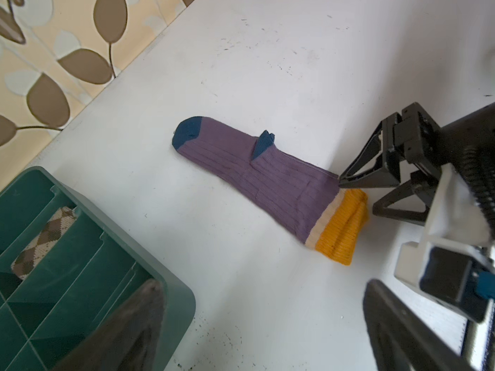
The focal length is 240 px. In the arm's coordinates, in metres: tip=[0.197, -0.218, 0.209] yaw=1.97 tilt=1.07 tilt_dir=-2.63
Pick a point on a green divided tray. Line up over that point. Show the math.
Green divided tray: at (6, 323)
Going straight down, the gripper lands at: (298, 316)
Gap right in the image: about -0.327 m
Gap up in the image: about -0.002 m
Image right, in the arm's axes = (cos(yaw), sin(yaw)) = (cos(1.97), sin(1.97)) = (-0.389, 0.921)
Image up, in the arm's axes = (-sin(yaw), cos(yaw)) = (-0.921, -0.389)
Move = gap right * image right + gap up * image up = -0.327 * (-0.389, 0.921) + (-0.002) * (-0.921, -0.389) = (0.129, -0.300) m
Goal = tip + move = (0.197, -0.218) + (0.129, -0.300) = (0.326, -0.518) m
Distance to move = sqrt(0.129^2 + (-0.300)^2) = 0.327 m
Lined up before moving (within 0.02 m)? 0.327 >= 0.02, so no
